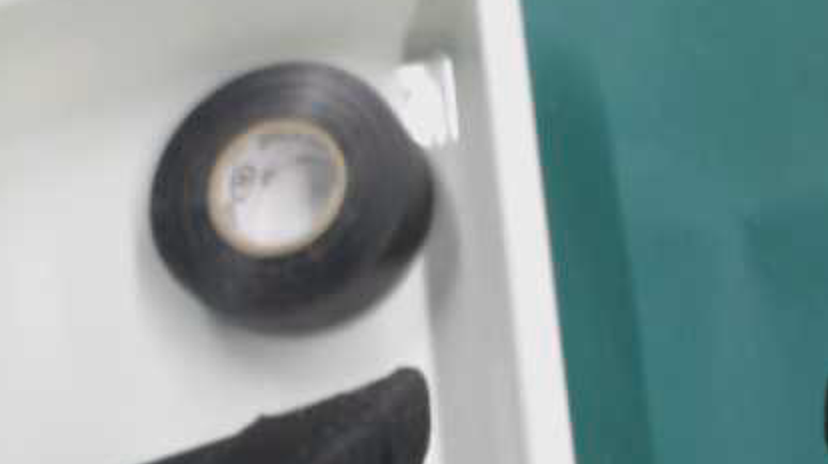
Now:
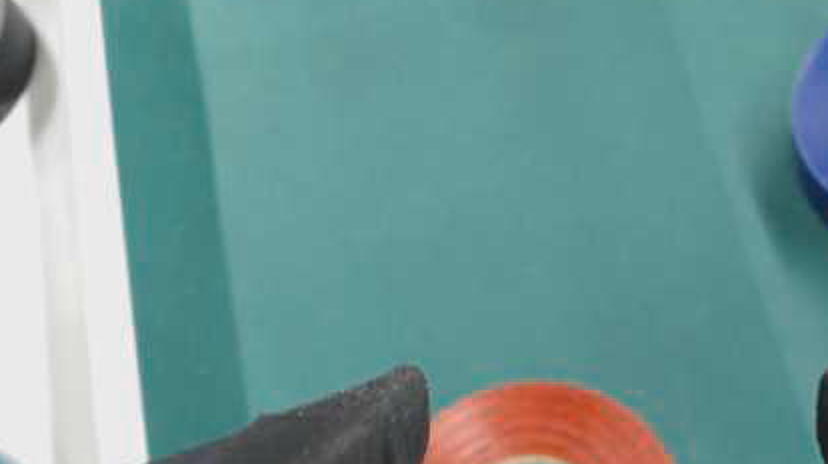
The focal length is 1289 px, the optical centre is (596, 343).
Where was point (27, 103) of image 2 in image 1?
[423, 265]
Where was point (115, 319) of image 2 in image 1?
out of view
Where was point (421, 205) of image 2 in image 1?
out of view
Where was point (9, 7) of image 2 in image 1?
[412, 156]
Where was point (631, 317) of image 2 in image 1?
out of view
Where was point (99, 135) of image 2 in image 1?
[551, 401]
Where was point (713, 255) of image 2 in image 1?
out of view
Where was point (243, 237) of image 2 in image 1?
out of view
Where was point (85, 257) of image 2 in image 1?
out of view
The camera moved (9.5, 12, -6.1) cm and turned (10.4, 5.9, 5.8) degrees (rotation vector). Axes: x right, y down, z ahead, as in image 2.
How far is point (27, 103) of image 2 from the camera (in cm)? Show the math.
In image 1: (423, 265)
Lens distortion: small
Corrected for the turn = (423, 265) rotated by (-10.4, -5.9, -5.8) degrees = (288, 526)
Parallax in y = 526 − 103 = 423 px
Pixels from centre = 526 − 343 = 183 px
Depth = (focal length × move down − pixels from centre × move ahead) / parallax = (1289 × 12 − 183 × (-6.1)) / 423 = (15468 − (-1116.3)) / 423 = 16584.3 / 423 = 39.2 cm
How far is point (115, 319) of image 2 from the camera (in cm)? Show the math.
In image 1: out of view, so can't triangulate
Depth by eye ≈ 30.8 cm
